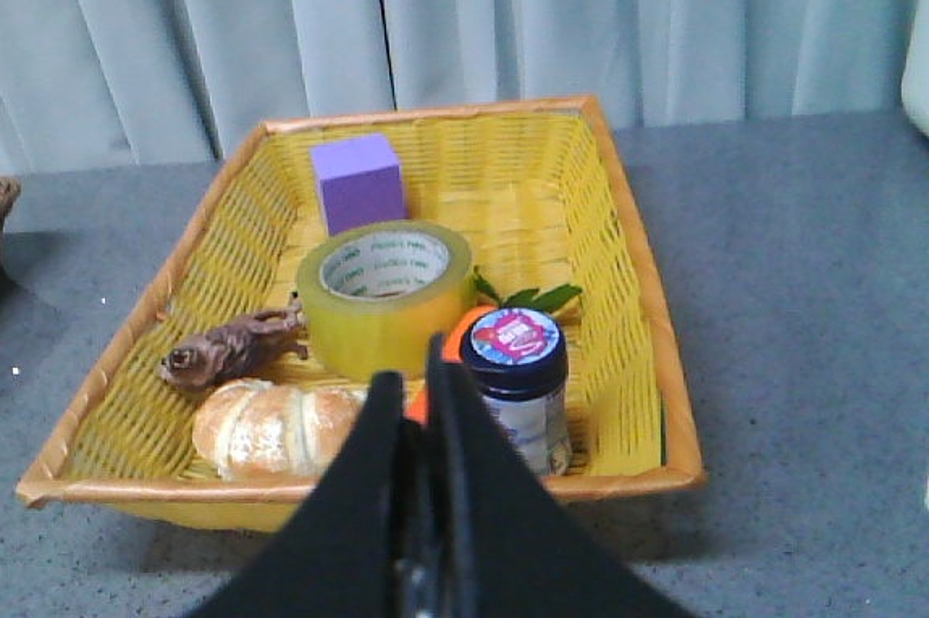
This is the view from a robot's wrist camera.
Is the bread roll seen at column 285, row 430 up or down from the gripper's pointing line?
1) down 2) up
1) down
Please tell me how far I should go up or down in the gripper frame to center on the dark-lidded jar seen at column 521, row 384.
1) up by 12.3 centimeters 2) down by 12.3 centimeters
2) down by 12.3 centimeters
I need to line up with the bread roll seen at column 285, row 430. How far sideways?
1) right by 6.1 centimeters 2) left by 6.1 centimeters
2) left by 6.1 centimeters
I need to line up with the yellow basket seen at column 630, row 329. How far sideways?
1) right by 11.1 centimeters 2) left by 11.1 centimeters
1) right by 11.1 centimeters
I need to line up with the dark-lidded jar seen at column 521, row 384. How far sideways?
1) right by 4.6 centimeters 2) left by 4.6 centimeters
1) right by 4.6 centimeters
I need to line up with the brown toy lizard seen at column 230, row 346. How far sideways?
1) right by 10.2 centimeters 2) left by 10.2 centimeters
2) left by 10.2 centimeters
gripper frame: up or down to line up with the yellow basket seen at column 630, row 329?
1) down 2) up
1) down
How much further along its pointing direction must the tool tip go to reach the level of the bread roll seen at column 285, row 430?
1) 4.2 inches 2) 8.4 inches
2) 8.4 inches
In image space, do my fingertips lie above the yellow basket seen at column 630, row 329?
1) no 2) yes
1) no
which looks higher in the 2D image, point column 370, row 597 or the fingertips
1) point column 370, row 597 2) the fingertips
2) the fingertips
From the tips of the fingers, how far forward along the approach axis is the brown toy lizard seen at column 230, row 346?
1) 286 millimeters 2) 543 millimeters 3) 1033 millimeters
1) 286 millimeters
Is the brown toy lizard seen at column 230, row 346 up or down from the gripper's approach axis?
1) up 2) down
2) down
